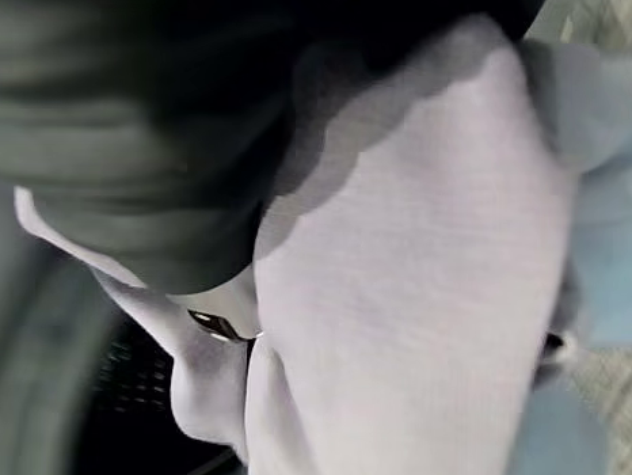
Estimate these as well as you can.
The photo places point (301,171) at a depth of 6.8 centimetres.
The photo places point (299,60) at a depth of 6.6 centimetres.
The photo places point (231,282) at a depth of 8.2 centimetres.
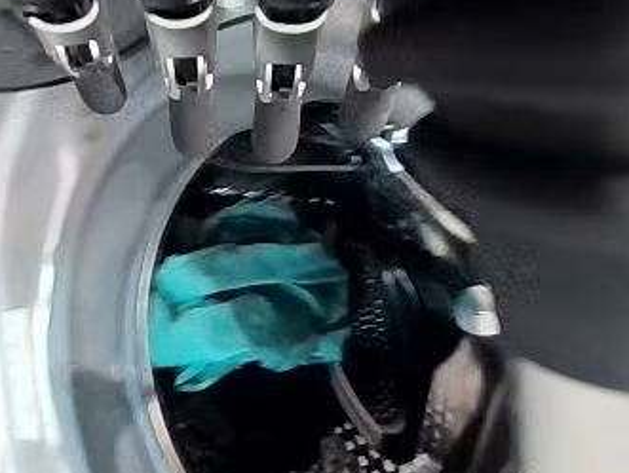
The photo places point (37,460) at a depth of 36.6 centimetres.
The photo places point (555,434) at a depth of 8.0 centimetres.
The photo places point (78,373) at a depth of 36.2 centimetres.
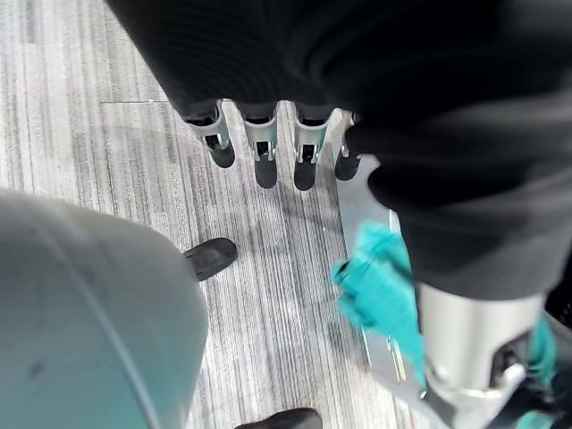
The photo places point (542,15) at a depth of 3.8 centimetres.
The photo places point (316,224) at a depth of 59.7 centimetres.
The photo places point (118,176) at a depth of 51.2 centimetres.
